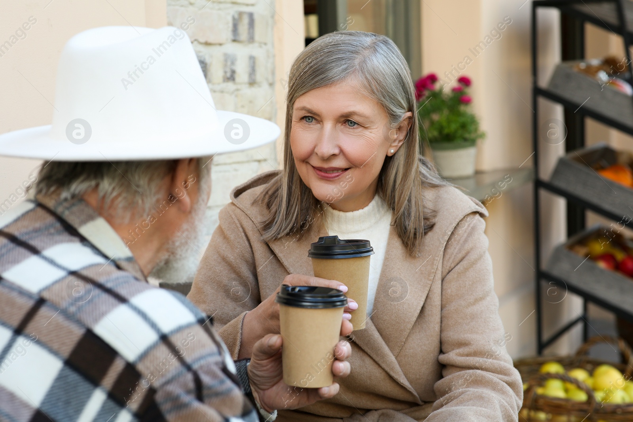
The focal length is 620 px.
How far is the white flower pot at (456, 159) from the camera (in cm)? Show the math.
Endpoints: (433, 160), (475, 160)
Real size ≈ 26.7 cm
Size in the image = 475 - 433 = 42 px
Distance = focal length × real size / size in the image = 620 × 26.7 / 42 = 394.1 cm
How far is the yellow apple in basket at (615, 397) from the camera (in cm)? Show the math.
Endpoints: (602, 399), (630, 399)
Real size ≈ 14.0 cm
Size in the image = 630 - 602 = 28 px
Distance = focal length × real size / size in the image = 620 × 14.0 / 28 = 310.0 cm
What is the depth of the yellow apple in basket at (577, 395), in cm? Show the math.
Endpoints: (566, 392), (587, 397)
Real size ≈ 10.8 cm
Size in the image = √((587 - 566)² + (397 - 392)²) = 22 px
Distance = focal length × real size / size in the image = 620 × 10.8 / 22 = 304.4 cm
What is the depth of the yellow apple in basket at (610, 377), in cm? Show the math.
Endpoints: (593, 376), (623, 376)
Real size ≈ 16.4 cm
Size in the image = 623 - 593 = 30 px
Distance = focal length × real size / size in the image = 620 × 16.4 / 30 = 338.9 cm
